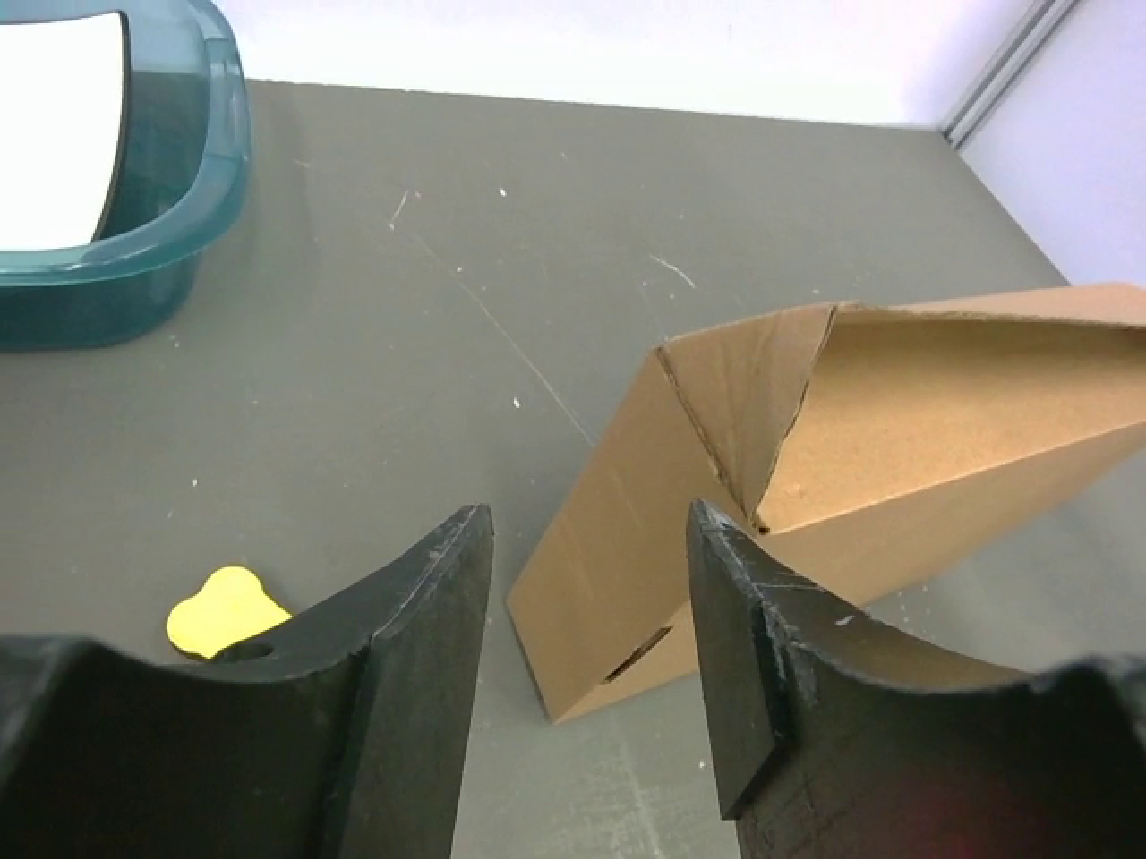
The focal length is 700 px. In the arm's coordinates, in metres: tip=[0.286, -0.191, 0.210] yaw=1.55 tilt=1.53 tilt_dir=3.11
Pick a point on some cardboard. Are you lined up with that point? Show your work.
Cardboard: at (878, 439)
Going straight down, the gripper lands at: (458, 741)
Offset right in the image: about 0.085 m
Offset up in the image: about 0.042 m
Image right, in the arm's axes = (cos(yaw), sin(yaw)) = (cos(1.55), sin(1.55)) = (0.021, 1.000)
Image up, in the arm's axes = (-sin(yaw), cos(yaw)) = (-1.000, 0.021)
Move = offset right * image right + offset up * image up = 0.085 * (0.021, 1.000) + 0.042 * (-1.000, 0.021) = (-0.040, 0.086) m
Goal = tip + move = (0.286, -0.191) + (-0.040, 0.086) = (0.246, -0.105) m
Length of the move = sqrt((-0.040)^2 + 0.086^2) = 0.095 m
Lined up (within 0.02 m)? 0.095 >= 0.02, so no
